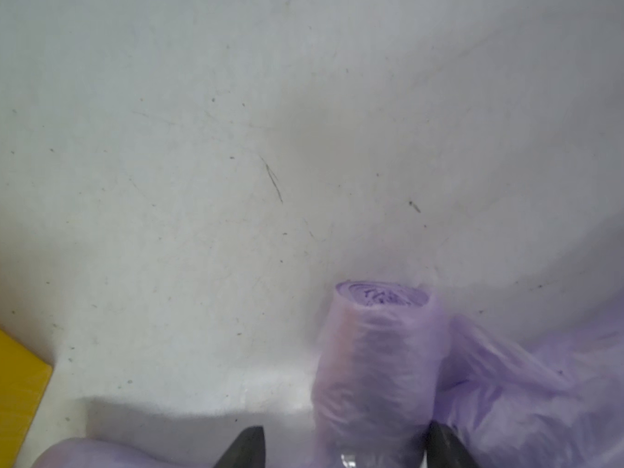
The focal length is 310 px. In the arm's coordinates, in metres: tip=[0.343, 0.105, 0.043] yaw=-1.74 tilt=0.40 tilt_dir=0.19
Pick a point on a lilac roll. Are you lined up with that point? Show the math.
Lilac roll: at (384, 333)
Going straight down, the gripper lands at: (347, 444)
Offset right in the picture ≈ 0.011 m
Offset up in the picture ≈ 0.035 m
Picture right, in the arm's axes = (cos(yaw), sin(yaw)) = (cos(-1.74), sin(-1.74)) = (-0.168, -0.986)
Picture up, in the arm's axes = (-sin(yaw), cos(yaw)) = (0.986, -0.168)
Move = offset right × picture right + offset up × picture up = 0.011 × (-0.168, -0.986) + 0.035 × (0.986, -0.168) = (0.033, -0.017) m
Target = tip + move = (0.343, 0.105) + (0.033, -0.017) = (0.376, 0.088) m
Distance to move = √(0.033² + (-0.017)²) = 0.037 m
Lined up (within 0.02 m)? 0.037 ≥ 0.02, so no
